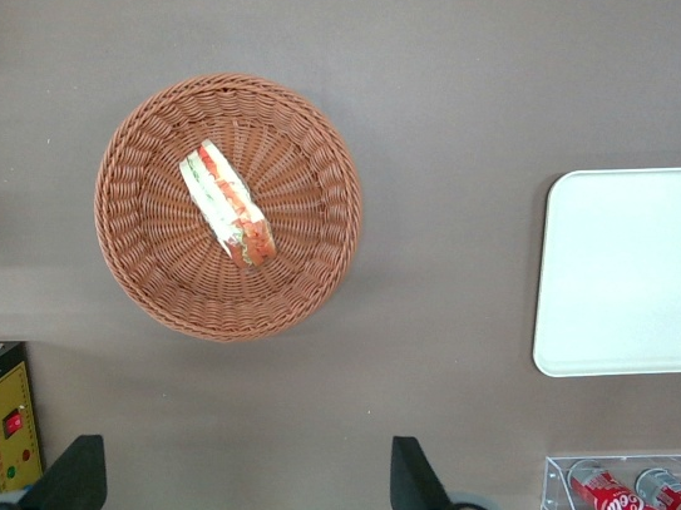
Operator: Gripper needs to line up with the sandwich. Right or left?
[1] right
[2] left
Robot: [2]
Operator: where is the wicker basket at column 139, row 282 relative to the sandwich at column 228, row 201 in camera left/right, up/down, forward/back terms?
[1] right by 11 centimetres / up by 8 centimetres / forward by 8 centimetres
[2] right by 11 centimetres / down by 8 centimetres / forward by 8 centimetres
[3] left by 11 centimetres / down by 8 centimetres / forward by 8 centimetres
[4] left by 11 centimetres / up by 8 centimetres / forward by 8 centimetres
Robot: [3]
